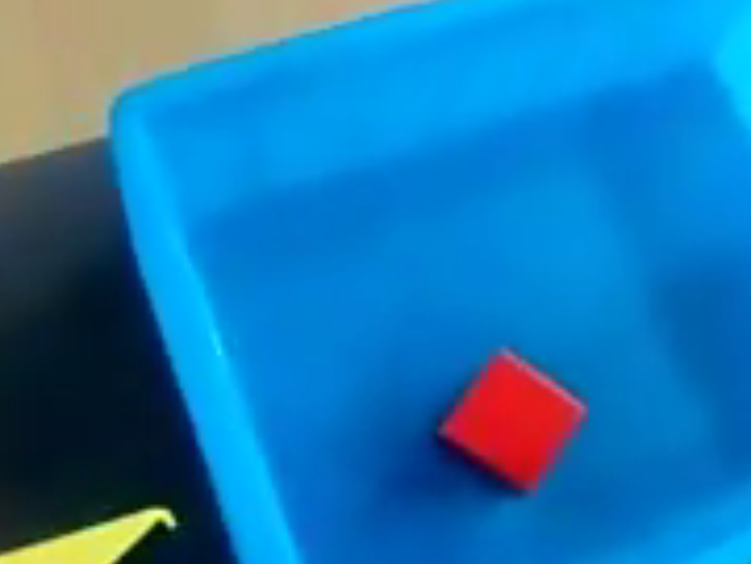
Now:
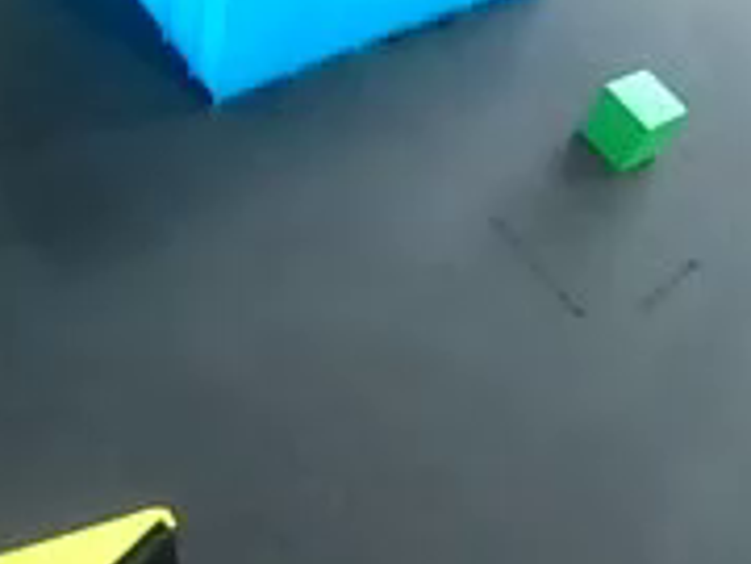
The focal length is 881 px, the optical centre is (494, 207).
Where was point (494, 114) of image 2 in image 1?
out of view
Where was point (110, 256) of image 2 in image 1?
out of view
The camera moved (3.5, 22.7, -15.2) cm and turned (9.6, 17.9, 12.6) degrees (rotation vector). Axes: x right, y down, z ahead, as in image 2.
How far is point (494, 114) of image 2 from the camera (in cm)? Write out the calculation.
In image 1: out of view, so can't triangulate
Depth by eye ≈ 38.3 cm
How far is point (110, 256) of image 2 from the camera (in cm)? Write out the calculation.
In image 1: out of view, so can't triangulate
Depth by eye ≈ 28.1 cm
